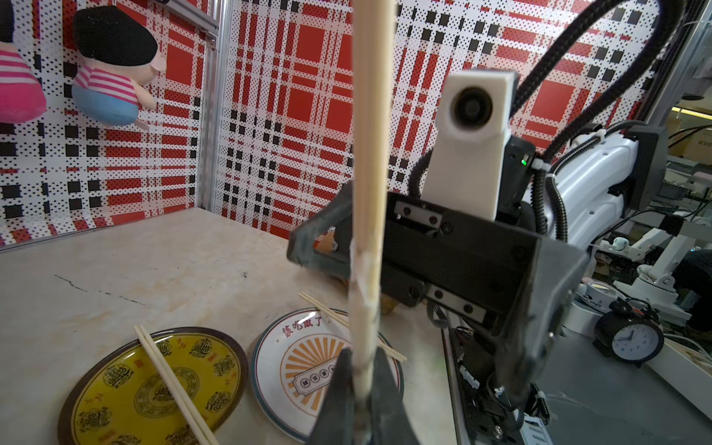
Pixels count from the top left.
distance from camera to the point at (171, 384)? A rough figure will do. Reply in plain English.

In camera coordinates, the point at (171, 384) has a depth of 25 cm.

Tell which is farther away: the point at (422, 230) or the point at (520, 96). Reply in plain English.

As for the point at (422, 230) and the point at (520, 96), the farther away is the point at (422, 230).

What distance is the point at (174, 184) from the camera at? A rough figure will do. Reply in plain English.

Looking through the camera, the point at (174, 184) is about 68 cm away.

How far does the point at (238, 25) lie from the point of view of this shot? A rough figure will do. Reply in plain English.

The point at (238, 25) is at a depth of 66 cm.

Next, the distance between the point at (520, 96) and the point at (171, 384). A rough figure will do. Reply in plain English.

In the real scene, the point at (520, 96) and the point at (171, 384) are separated by 37 cm, point to point.

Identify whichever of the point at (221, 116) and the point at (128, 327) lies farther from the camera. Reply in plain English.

Of the point at (221, 116) and the point at (128, 327), the camera is farther from the point at (221, 116).

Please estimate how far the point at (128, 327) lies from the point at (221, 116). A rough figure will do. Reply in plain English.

A string stretched from the point at (128, 327) to the point at (221, 116) would measure 58 cm.

